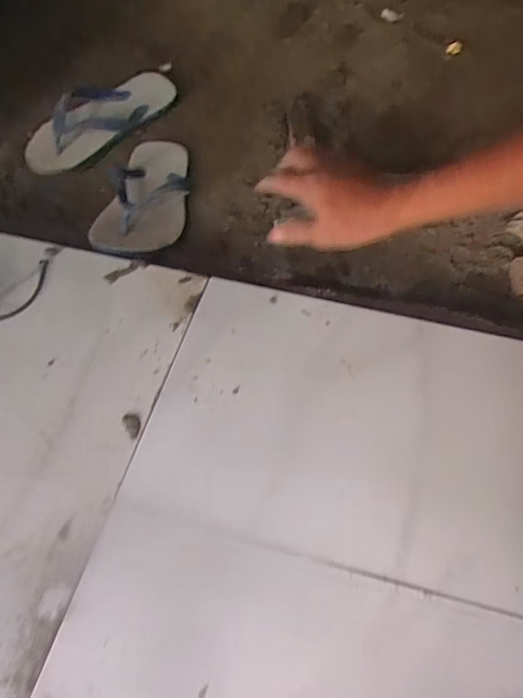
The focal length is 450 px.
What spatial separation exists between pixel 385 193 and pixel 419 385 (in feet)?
0.580

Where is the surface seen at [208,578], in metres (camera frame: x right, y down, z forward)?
(-0.040, 0.171, 0.335)

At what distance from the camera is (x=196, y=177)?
647mm

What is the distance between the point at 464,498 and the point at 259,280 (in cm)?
31.2

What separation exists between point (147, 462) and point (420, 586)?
0.756 feet

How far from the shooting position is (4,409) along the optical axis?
40.6cm

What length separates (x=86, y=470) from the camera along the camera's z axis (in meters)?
0.380

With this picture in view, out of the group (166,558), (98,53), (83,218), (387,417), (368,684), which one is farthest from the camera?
(98,53)

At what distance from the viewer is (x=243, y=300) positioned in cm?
45.6

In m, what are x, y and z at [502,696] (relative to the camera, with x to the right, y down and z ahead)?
(0.156, 0.225, 0.292)

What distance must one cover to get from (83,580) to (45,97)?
3.209ft

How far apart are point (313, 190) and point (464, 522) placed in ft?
1.048

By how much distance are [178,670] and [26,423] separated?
0.771 feet

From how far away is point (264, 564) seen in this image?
33.8cm

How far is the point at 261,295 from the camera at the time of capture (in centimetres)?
46.0

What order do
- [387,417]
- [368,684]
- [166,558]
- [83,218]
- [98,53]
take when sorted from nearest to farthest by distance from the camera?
[368,684]
[166,558]
[387,417]
[83,218]
[98,53]

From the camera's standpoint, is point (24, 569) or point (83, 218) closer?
point (24, 569)

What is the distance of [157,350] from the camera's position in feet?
1.434

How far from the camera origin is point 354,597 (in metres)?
0.324

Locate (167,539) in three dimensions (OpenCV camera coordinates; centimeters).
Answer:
(-7.2, 14.6, 34.5)

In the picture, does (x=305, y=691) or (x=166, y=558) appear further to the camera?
(x=166, y=558)

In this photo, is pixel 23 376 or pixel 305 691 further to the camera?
pixel 23 376

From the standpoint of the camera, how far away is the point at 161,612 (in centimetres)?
32.5
